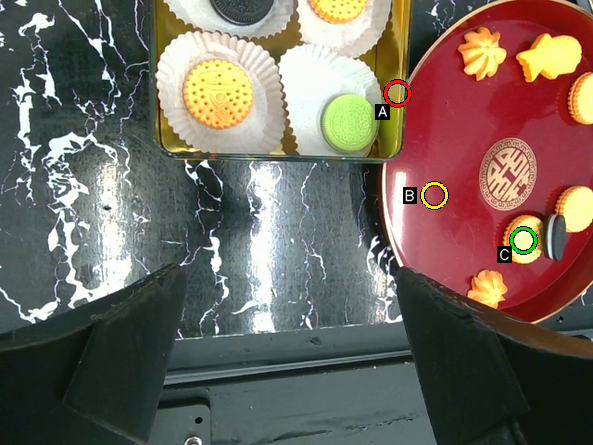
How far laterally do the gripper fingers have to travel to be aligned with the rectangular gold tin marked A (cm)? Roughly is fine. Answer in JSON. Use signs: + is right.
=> {"right_cm": 7}
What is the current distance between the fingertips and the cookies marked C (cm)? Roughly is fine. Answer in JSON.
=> {"estimate_cm": 31}
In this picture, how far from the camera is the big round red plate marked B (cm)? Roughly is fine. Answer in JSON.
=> {"estimate_cm": 33}
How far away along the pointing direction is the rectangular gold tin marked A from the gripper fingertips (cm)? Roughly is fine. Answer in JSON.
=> {"estimate_cm": 17}
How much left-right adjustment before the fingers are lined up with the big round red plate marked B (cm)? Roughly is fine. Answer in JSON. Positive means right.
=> {"right_cm": 13}
